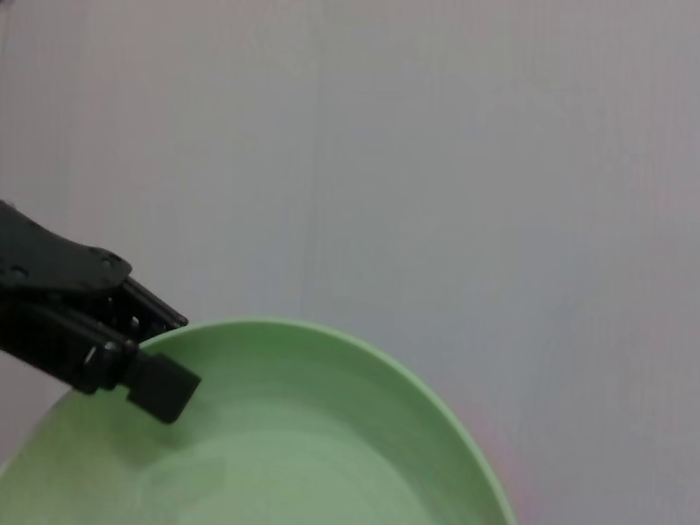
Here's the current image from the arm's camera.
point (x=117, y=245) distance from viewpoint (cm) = 51.7
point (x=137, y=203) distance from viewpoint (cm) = 51.8
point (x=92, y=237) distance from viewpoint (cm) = 52.8
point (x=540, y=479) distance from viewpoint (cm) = 41.9
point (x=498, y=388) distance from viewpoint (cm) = 43.1
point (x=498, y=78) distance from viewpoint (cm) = 44.2
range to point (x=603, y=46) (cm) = 42.4
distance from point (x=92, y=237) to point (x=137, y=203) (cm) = 4.7
